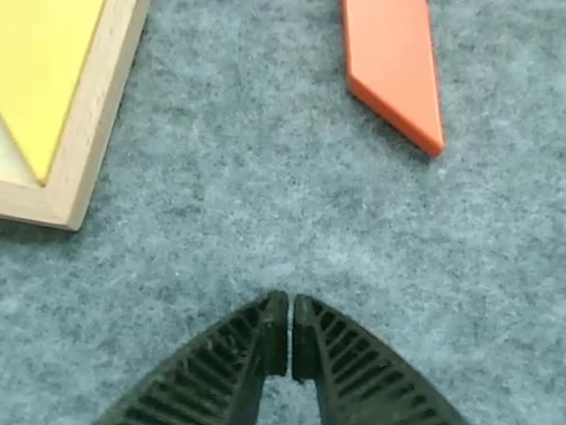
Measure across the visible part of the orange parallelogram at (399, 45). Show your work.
Actual span ≈ 2.6 cm
Edge pixels: (346, 52), (432, 42)
Span in the image = sqrt((432 - 346)^2 + (52 - 42)^2) = 87 px
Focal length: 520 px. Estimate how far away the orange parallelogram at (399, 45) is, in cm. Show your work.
Distance = focal length * actual span / span in the image = 520 * 2.6 / 87 = 15.5 cm
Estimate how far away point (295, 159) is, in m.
0.15
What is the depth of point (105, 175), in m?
0.15
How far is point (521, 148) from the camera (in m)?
0.15
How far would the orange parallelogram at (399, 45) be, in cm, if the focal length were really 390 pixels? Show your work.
Distance = focal length * actual span / span in the image = 390 * 2.6 / 87 = 11.7 cm
